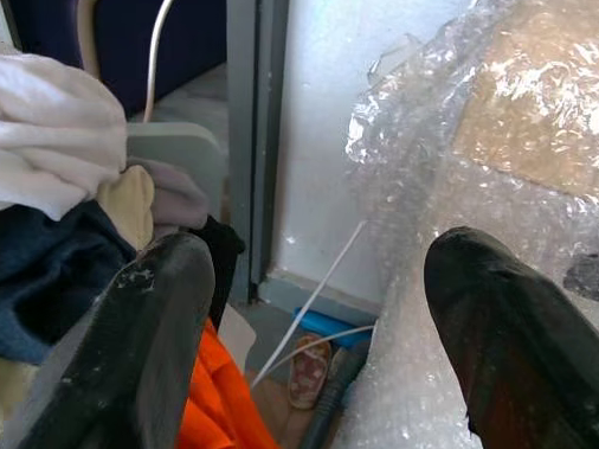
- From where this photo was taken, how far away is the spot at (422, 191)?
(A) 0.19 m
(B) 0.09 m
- A
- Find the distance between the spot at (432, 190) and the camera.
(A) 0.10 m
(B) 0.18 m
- B
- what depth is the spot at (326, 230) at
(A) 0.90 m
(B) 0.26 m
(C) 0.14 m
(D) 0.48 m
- A
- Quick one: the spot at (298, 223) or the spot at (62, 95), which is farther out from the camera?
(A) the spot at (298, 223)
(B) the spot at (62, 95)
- A
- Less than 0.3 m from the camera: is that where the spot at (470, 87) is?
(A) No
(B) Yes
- B
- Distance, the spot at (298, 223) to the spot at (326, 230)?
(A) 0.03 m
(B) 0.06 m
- B
